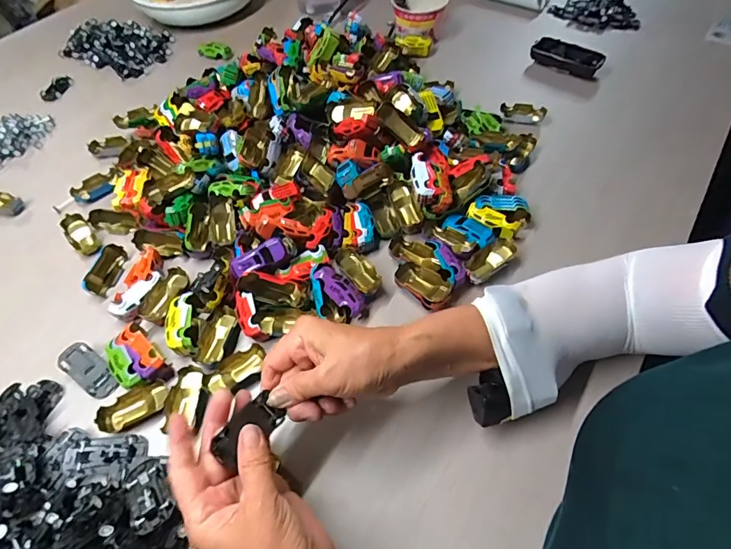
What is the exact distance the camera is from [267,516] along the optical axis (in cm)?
26.8

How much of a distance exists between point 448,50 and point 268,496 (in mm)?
746

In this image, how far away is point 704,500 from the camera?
19.7 cm

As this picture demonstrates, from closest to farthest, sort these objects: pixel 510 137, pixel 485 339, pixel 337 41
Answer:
pixel 485 339 < pixel 510 137 < pixel 337 41

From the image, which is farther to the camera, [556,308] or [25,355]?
[25,355]

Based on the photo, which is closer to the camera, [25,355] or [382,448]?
[382,448]

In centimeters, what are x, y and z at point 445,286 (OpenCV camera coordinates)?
(8.3, 1.3, 45.1)

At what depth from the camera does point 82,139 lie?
664mm

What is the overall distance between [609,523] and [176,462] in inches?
10.77

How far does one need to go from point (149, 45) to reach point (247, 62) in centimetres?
27.4

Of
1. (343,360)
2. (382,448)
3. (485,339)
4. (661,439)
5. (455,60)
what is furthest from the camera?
(455,60)

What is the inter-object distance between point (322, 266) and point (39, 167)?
0.483 m

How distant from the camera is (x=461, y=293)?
472mm

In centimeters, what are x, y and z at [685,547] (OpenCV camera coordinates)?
(14.2, 12.2, 19.3)

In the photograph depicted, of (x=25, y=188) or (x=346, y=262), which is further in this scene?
(x=25, y=188)

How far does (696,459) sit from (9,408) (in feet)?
1.742

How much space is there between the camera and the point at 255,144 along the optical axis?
23.53 inches

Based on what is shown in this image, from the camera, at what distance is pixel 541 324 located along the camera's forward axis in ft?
1.182

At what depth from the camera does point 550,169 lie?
0.569 m

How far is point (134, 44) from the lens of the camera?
76.9 cm

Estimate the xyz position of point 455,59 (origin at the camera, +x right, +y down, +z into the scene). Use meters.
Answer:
(0.159, -0.379, 0.766)

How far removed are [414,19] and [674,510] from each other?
73.2 cm

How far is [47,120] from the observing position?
685 millimetres
